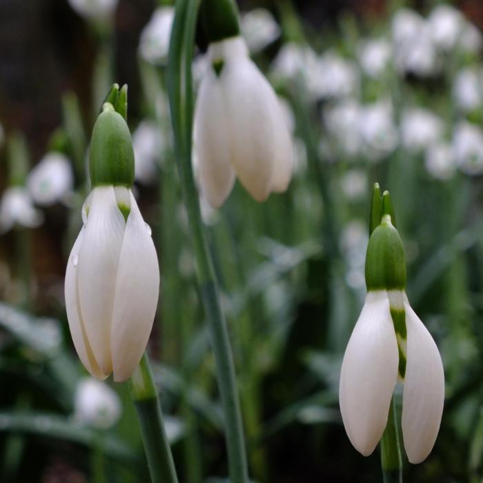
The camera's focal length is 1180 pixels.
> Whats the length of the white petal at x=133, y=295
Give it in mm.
24mm
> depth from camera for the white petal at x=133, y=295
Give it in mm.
150mm
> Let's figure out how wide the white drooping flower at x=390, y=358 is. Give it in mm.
12mm
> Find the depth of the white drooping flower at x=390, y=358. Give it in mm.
149mm
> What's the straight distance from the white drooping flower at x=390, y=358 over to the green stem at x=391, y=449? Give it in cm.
2.0cm
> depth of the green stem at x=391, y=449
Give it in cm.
16.3cm
